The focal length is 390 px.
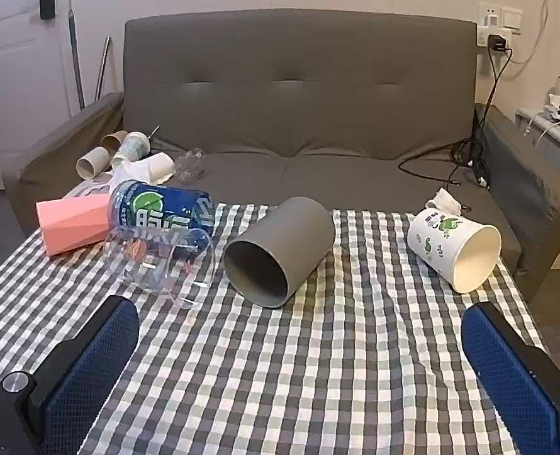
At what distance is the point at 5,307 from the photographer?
330 mm

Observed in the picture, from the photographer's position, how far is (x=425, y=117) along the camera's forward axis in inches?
42.71

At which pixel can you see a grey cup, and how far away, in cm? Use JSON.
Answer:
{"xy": [279, 250], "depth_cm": 32.2}

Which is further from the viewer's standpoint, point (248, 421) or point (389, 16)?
point (389, 16)

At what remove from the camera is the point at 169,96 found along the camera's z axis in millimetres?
1178

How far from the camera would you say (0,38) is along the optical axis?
1.246 metres

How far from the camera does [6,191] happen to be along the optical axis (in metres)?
0.832

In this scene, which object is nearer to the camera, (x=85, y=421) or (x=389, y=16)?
(x=85, y=421)

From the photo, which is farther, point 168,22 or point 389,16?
point 168,22

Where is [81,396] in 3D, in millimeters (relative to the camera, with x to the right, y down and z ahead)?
(-46, 40, 76)

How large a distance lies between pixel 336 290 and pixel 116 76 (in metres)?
1.300

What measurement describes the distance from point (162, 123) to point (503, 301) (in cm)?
114.6

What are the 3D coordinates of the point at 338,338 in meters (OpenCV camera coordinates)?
(0.048, 0.093, 0.314)

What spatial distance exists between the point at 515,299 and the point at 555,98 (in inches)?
41.25

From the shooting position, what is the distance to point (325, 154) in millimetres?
1170

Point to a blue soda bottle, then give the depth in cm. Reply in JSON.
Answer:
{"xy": [159, 209], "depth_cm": 39.1}

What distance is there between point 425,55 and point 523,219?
1.886 feet

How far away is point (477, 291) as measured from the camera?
351 mm

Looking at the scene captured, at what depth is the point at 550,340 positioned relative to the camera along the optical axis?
0.843 metres

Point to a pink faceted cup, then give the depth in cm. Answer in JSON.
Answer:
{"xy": [73, 225], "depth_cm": 40.2}
